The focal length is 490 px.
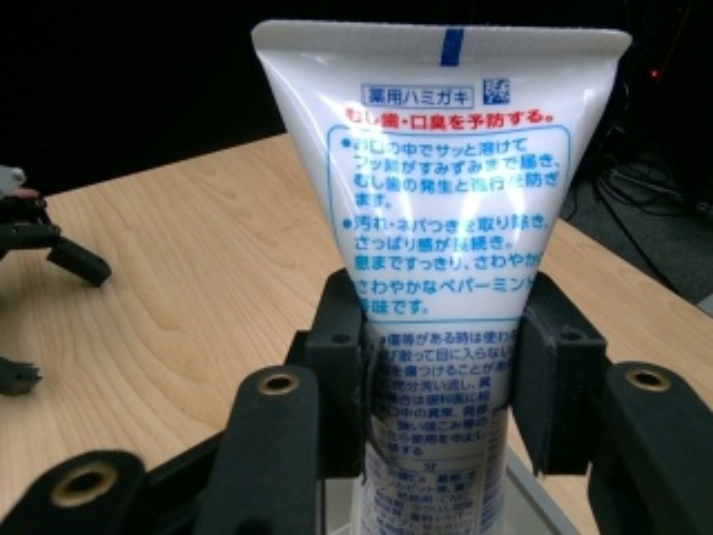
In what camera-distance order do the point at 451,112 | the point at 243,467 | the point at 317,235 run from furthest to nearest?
the point at 317,235, the point at 451,112, the point at 243,467

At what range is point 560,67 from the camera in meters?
0.074

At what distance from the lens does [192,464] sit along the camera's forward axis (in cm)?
6.6

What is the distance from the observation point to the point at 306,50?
0.077 metres

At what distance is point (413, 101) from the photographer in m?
0.076

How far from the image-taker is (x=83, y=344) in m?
0.342

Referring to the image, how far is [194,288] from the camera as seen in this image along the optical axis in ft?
1.247

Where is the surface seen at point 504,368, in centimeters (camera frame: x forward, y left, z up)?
(8.5, -2.7, -1.8)

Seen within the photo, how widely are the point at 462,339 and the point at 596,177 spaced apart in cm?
186.2

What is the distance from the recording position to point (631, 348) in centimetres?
34.0

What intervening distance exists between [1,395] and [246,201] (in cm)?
23.4

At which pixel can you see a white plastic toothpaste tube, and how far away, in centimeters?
(448, 224), 7.8 centimeters

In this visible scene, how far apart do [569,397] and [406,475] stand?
0.035 m

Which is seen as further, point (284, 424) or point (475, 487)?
point (475, 487)

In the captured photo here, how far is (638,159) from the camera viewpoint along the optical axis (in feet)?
5.952

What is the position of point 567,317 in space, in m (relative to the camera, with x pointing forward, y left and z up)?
(0.078, -0.035, -0.008)

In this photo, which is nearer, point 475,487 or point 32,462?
point 475,487
